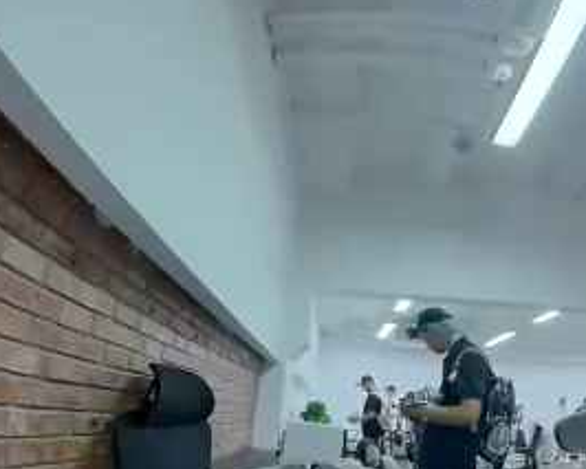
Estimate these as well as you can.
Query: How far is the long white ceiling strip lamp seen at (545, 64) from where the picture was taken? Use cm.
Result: About 157.2 centimetres
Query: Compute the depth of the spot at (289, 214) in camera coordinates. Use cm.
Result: About 271.4 centimetres
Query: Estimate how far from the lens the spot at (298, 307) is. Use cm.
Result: About 285.8 centimetres
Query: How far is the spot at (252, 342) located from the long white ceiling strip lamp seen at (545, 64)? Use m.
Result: About 2.360 metres
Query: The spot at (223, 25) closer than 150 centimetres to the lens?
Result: Yes
